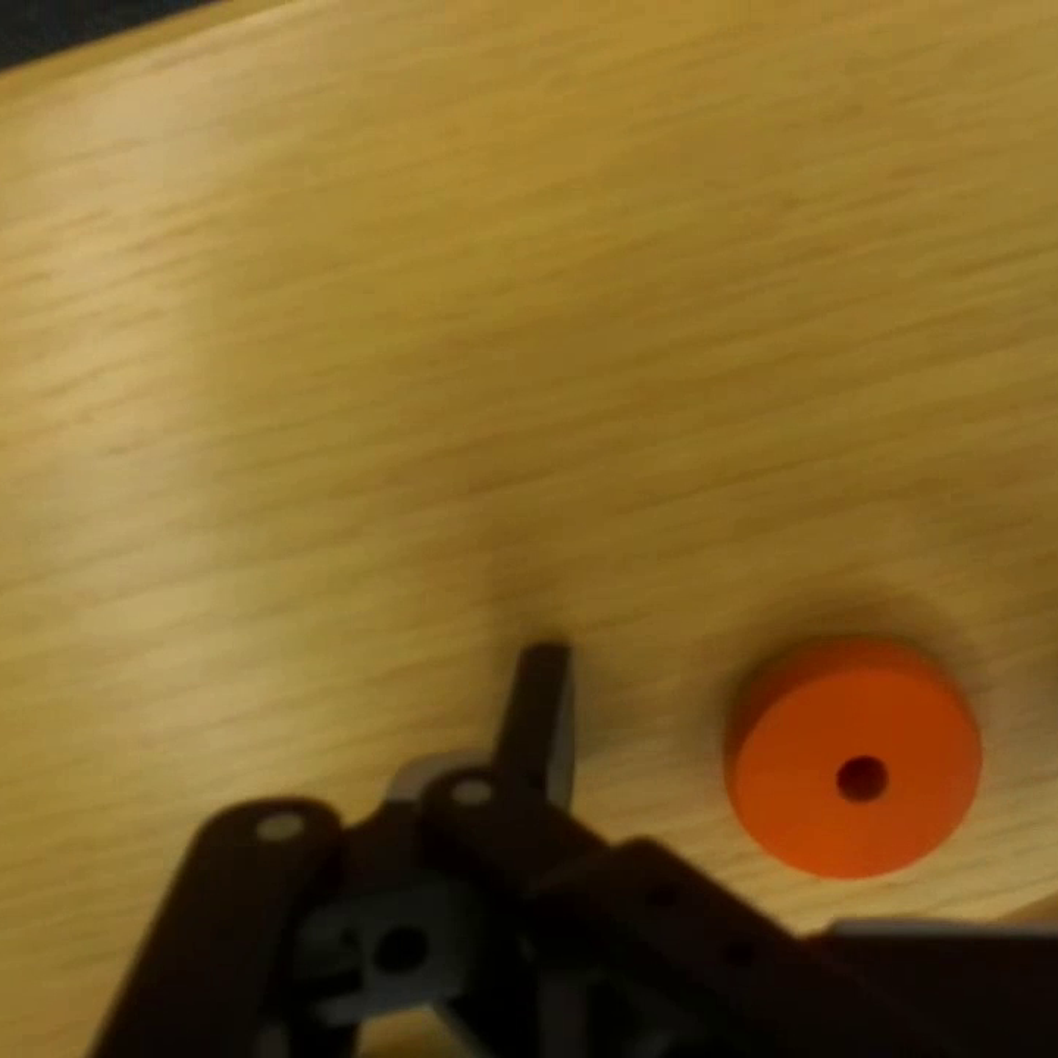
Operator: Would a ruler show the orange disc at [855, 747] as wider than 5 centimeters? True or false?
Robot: False
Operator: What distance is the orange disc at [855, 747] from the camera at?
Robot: About 0.152 meters
